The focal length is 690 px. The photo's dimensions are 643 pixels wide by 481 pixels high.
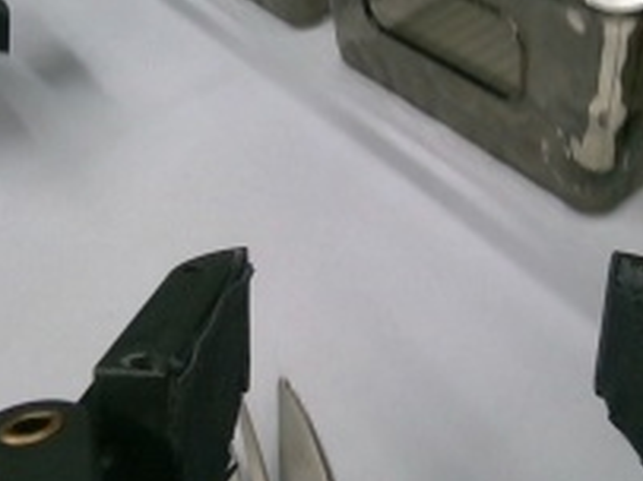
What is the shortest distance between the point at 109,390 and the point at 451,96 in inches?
8.20

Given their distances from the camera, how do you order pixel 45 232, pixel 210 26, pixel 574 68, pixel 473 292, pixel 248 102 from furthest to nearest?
pixel 210 26 > pixel 248 102 > pixel 45 232 > pixel 473 292 > pixel 574 68

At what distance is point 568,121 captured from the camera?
0.686 feet

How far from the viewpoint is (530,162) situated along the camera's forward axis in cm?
23.6

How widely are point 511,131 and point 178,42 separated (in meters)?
0.194

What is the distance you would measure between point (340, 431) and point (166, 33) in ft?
0.823

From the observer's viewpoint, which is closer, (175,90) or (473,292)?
(473,292)

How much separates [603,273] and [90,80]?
0.262 metres

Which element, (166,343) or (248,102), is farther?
(248,102)

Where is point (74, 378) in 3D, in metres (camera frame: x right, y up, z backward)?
(-0.080, -0.045, -0.226)

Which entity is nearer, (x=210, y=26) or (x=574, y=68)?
(x=574, y=68)

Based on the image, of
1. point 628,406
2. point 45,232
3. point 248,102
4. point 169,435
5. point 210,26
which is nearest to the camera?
point 169,435

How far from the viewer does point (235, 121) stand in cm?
30.1

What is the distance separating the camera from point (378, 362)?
0.679ft

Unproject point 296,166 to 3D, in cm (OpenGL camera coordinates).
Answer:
(-1.0, 2.9, -27.4)

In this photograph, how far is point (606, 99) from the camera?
193 mm

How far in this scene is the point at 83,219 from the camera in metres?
0.279

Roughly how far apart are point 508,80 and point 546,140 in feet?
0.076

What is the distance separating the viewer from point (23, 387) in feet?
0.749

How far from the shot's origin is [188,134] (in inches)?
11.90

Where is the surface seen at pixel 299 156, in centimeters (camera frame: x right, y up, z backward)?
(-0.8, 3.4, -27.8)

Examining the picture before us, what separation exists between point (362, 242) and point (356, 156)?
0.045 metres

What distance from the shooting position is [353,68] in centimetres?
30.7
